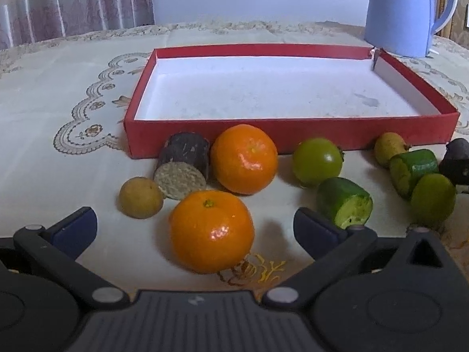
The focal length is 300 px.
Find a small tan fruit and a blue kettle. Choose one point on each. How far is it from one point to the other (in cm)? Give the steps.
Small tan fruit: pixel (140, 198), depth ≈ 16.8 cm
Blue kettle: pixel (403, 23), depth ≈ 44.3 cm
Gap in the image plane ≈ 50.0 cm
Depth gap = 44.3 - 16.8 = 27.5 cm
Straight-line distance = √(gap in the image plane² + depth gap²) = √(50.0² + 27.5²) = 57.1 cm
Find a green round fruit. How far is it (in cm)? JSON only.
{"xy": [318, 160], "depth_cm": 18.2}
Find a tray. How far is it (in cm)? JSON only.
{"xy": [296, 91], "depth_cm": 31.6}
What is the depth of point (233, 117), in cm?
27.3
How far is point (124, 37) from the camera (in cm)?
56.5
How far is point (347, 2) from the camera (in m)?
0.983
